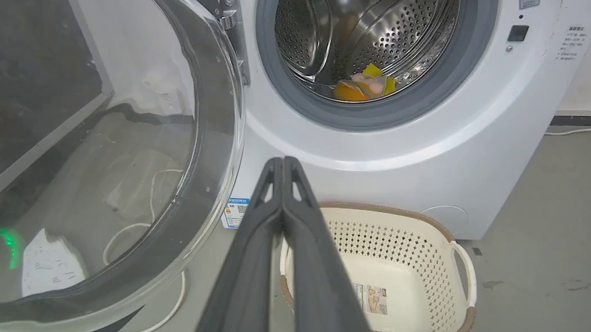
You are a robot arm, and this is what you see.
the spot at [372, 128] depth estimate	50.3 cm
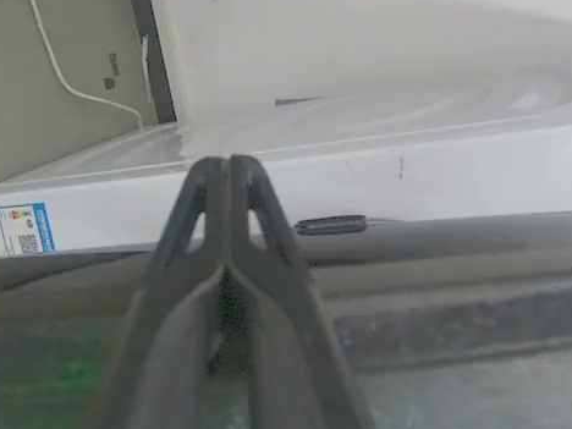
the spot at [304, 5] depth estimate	111.0 cm
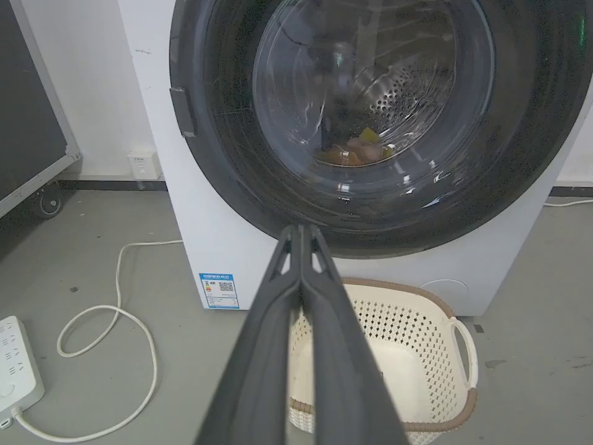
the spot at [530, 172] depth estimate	38.2 cm
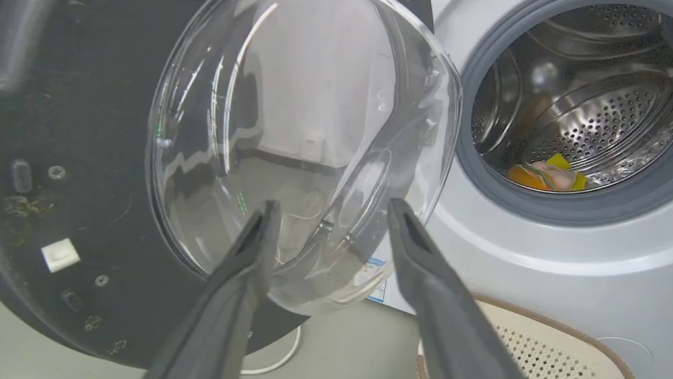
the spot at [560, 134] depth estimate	77.0 cm
